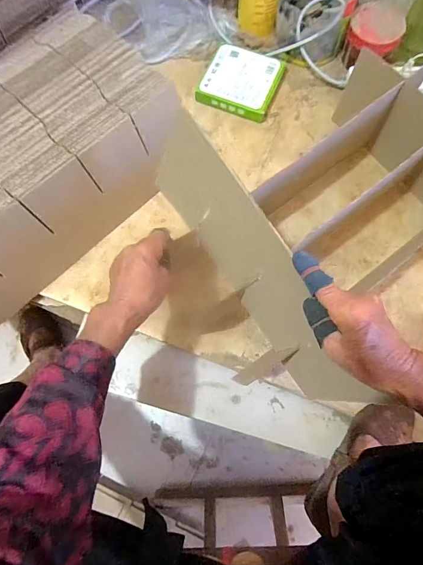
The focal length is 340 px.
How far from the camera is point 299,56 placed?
0.731 m

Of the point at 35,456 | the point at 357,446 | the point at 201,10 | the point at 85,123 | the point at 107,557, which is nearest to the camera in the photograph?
the point at 35,456

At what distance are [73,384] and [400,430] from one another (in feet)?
1.472

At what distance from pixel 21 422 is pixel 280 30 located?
33.96 inches

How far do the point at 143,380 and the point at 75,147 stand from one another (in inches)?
14.46

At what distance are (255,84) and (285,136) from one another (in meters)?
0.118

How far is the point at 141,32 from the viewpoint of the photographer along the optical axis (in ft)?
2.367

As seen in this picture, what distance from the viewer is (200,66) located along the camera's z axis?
29.47 inches

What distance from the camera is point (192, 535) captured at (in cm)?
67.3

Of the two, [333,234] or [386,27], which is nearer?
[333,234]

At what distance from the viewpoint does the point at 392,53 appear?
0.692 meters

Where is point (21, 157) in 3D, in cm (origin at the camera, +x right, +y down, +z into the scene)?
(-26.7, -17.5, 50.5)

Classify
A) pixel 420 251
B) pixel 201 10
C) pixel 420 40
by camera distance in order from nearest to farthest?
pixel 420 251 → pixel 420 40 → pixel 201 10

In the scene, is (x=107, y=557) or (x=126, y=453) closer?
(x=107, y=557)

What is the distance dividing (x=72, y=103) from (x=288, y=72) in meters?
0.441

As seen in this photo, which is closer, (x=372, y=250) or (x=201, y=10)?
(x=372, y=250)

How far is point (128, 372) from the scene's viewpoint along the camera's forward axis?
0.564 m

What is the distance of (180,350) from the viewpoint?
0.561 meters

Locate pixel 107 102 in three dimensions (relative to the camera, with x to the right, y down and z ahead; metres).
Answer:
(-0.152, -0.265, 0.529)

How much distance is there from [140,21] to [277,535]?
40.71 inches

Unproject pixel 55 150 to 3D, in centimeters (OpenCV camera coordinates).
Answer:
(-22.0, -18.6, 50.7)

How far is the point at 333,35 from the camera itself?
0.699 metres

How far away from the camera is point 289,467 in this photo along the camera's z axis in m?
0.716
